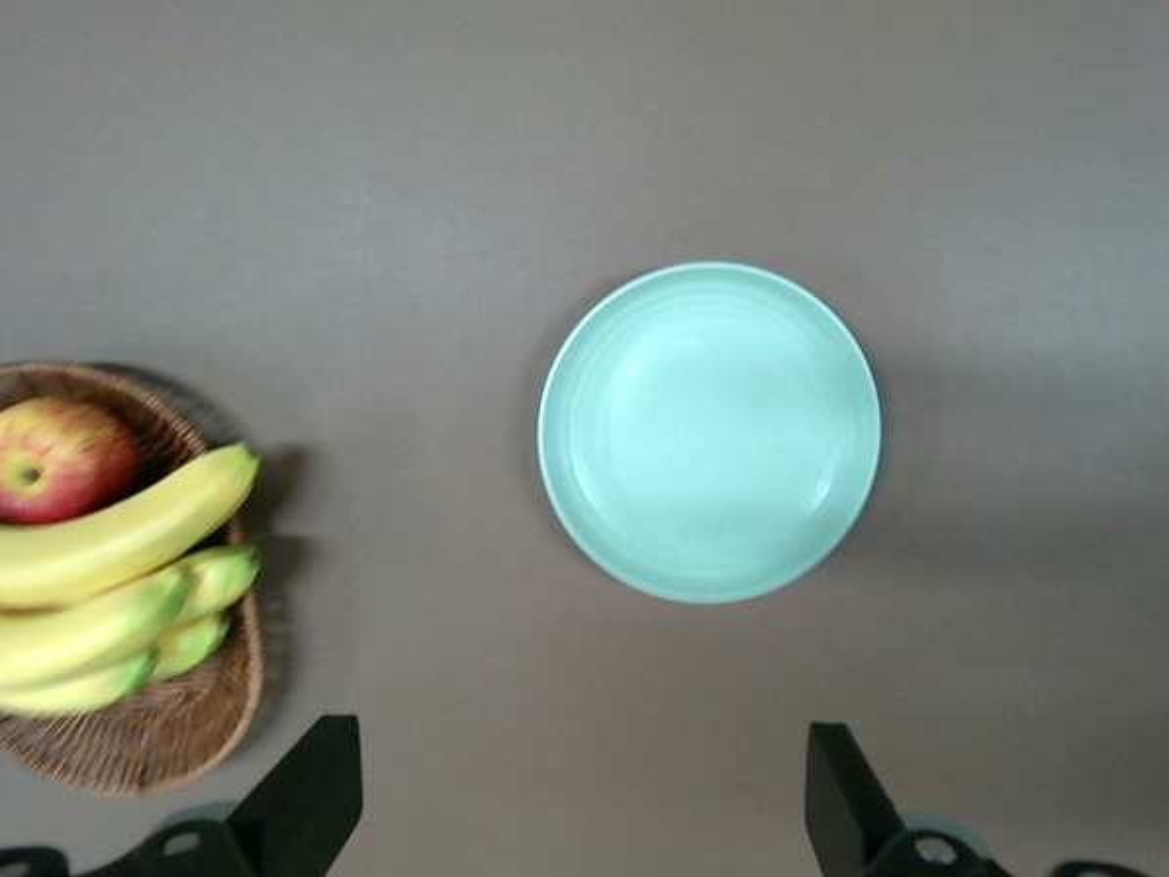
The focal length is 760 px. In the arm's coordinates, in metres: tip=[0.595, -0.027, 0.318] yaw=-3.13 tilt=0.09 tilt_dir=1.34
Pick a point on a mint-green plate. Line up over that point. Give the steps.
Mint-green plate: pixel (711, 402)
Spot straight below the gripper: (626, 494)
Error right in the picture ≈ 0.053 m
Error up in the picture ≈ 0.055 m
Picture right, in the arm's axes = (cos(yaw), sin(yaw)) = (cos(-3.13), sin(-3.13)) = (-1.000, -0.012)
Picture up, in the arm's axes = (-sin(yaw), cos(yaw)) = (0.012, -1.000)
Move = error right × picture right + error up × picture up = 0.053 × (-1.000, -0.012) + 0.055 × (0.012, -1.000) = (-0.052, -0.056) m
Target = tip + move = (0.595, -0.027) + (-0.052, -0.056) = (0.543, -0.083) m
Length of the move = √((-0.052)² + (-0.056)²) = 0.076 m
Lined up to begin with (within 0.02 m)? 0.076 ≥ 0.02, so no
